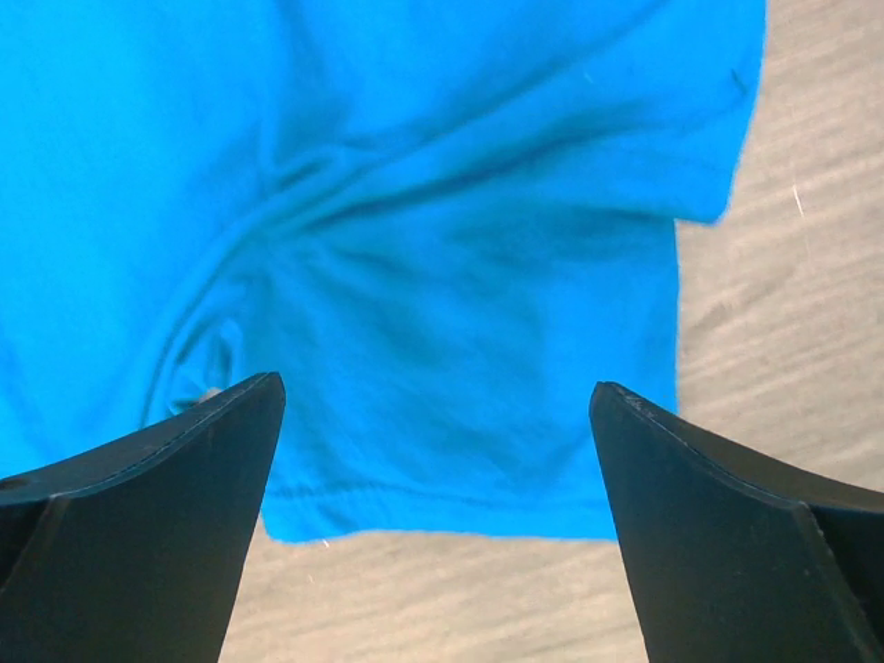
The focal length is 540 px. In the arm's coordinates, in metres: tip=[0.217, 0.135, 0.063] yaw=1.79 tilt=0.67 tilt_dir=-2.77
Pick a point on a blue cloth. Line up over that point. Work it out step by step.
Blue cloth: at (406, 206)
Spot straight below the gripper: (453, 351)
Error right in the image ≈ -0.017 m
Error up in the image ≈ 0.052 m
Image right, in the arm's axes = (cos(yaw), sin(yaw)) = (cos(1.79), sin(1.79)) = (-0.217, 0.976)
Image up, in the arm's axes = (-sin(yaw), cos(yaw)) = (-0.976, -0.217)
Move = error right · image right + error up · image up = -0.017 · (-0.217, 0.976) + 0.052 · (-0.976, -0.217) = (-0.047, -0.028) m
New position = tip + move = (0.217, 0.135) + (-0.047, -0.028) = (0.170, 0.107) m
Length of the move = √((-0.047)² + (-0.028)²) = 0.055 m
Lined up before the move (within 0.02 m)? 0.055 ≥ 0.02, so no
